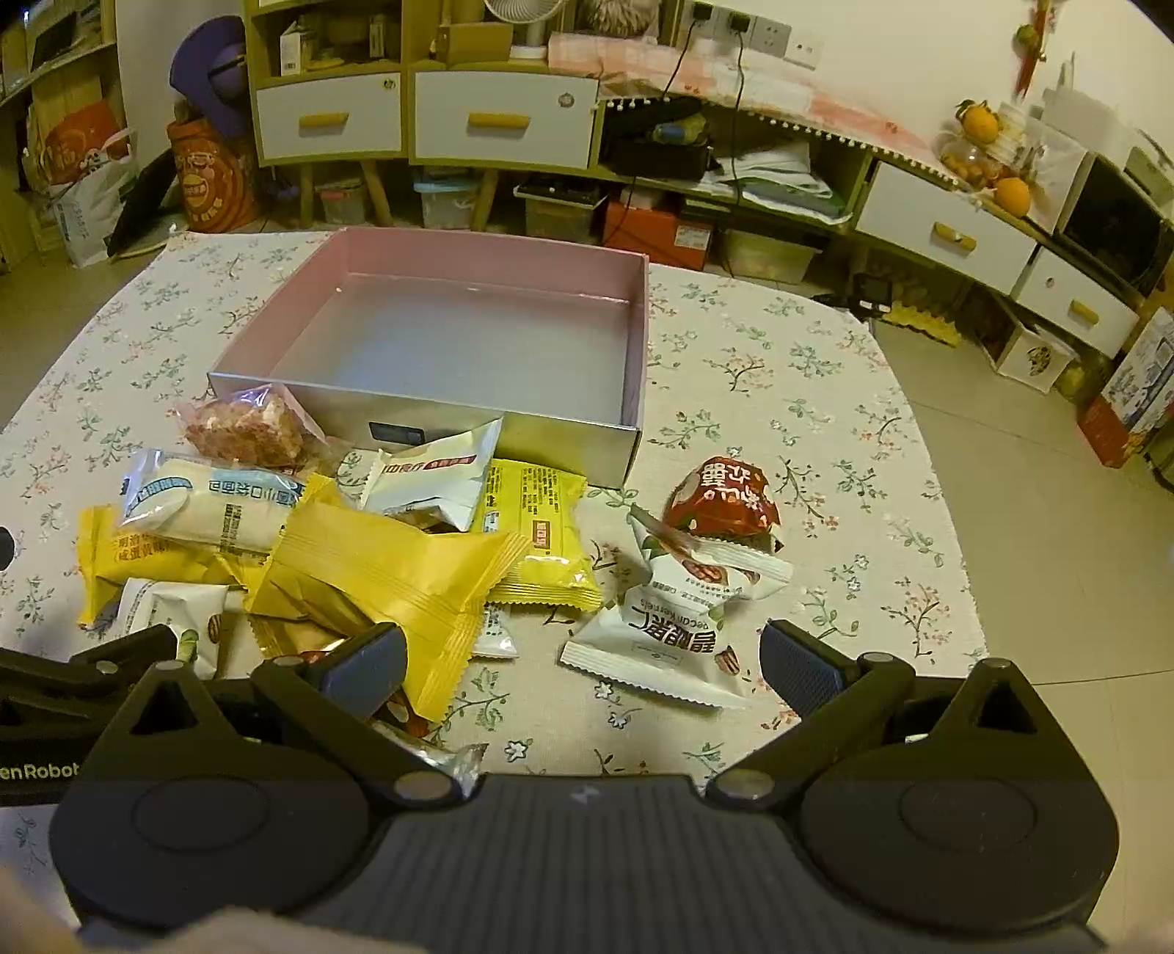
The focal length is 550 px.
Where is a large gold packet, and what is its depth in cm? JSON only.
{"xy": [396, 580], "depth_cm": 18.1}
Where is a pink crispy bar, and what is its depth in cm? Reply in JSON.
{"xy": [242, 433], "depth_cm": 23.7}
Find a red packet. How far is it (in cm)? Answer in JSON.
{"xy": [723, 499], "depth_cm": 26.5}
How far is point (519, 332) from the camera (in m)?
0.38
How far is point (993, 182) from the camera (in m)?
0.85
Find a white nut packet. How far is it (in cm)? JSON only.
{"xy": [660, 646], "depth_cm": 21.2}
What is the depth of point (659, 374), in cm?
36.4
